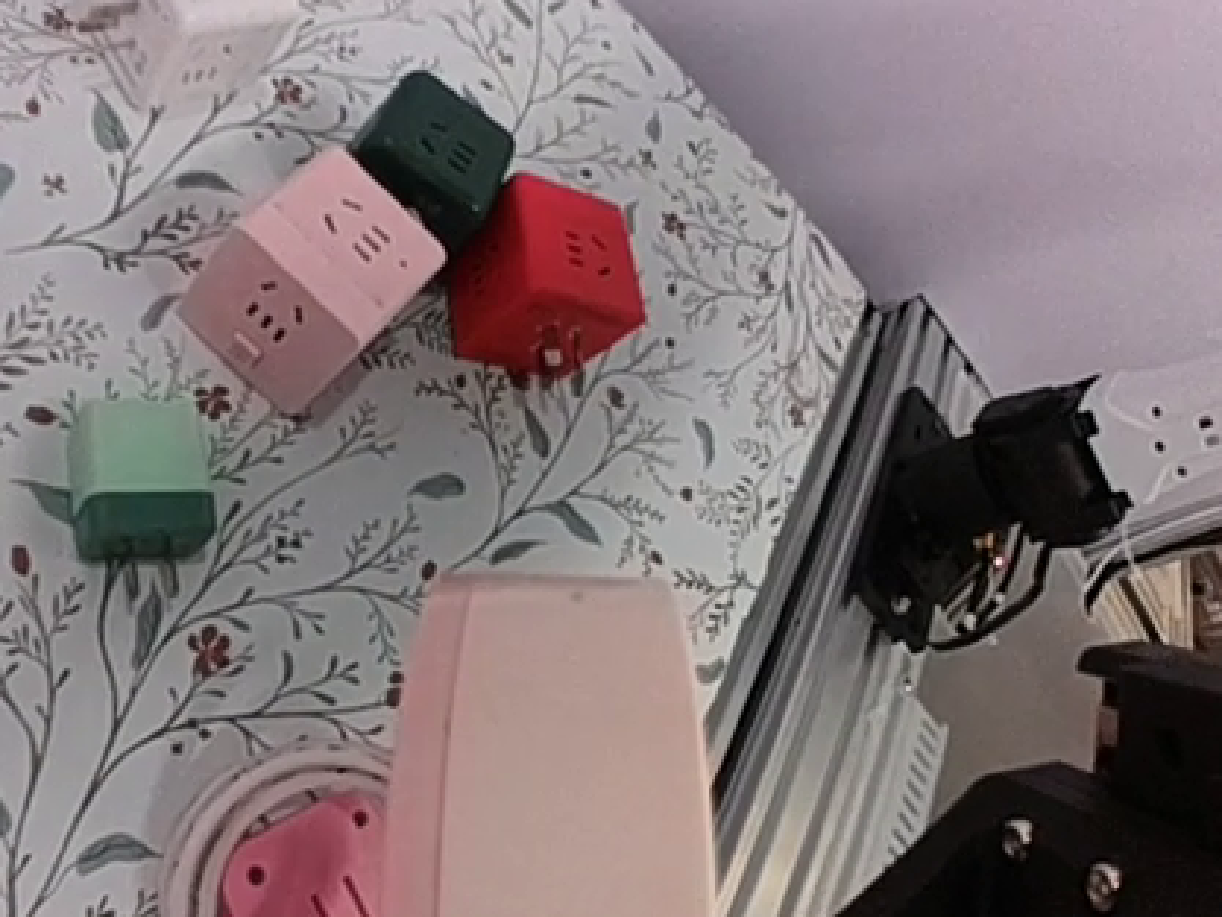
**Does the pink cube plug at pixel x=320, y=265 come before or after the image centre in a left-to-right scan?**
Before

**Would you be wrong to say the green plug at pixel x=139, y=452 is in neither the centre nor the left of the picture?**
Yes

